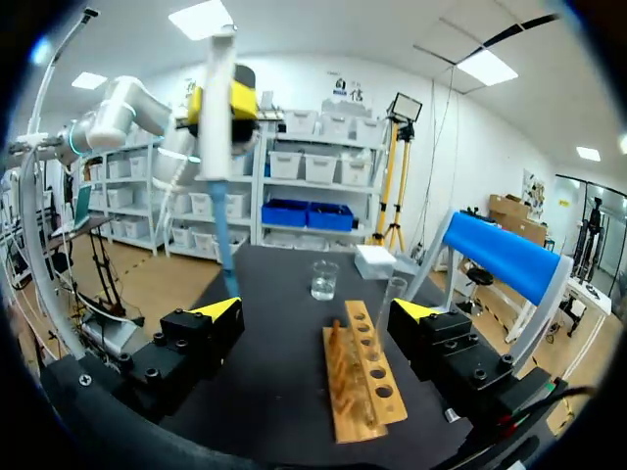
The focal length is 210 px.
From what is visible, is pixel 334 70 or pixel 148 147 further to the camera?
pixel 334 70

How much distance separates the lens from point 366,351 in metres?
0.233

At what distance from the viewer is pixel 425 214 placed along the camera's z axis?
248.7cm

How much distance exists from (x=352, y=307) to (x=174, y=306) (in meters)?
1.599

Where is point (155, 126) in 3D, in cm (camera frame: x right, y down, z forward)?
(-47.3, -29.7, 40.6)

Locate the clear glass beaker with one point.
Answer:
(324, 279)

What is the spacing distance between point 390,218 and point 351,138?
1.122 meters

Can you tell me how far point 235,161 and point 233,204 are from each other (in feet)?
1.380

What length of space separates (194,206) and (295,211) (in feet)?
3.575

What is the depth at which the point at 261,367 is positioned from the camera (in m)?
0.279

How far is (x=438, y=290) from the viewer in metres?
0.559

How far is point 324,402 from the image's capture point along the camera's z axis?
0.735 feet

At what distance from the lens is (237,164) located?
5.944 feet

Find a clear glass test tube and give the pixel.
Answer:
(391, 299)

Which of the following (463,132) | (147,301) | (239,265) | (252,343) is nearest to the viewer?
(252,343)

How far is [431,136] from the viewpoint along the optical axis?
87.63 inches

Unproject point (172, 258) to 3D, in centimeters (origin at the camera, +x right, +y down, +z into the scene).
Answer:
(-170.6, 35.6, 198.3)

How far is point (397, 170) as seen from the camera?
91.22 inches

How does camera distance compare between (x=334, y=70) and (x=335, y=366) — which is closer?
(x=335, y=366)
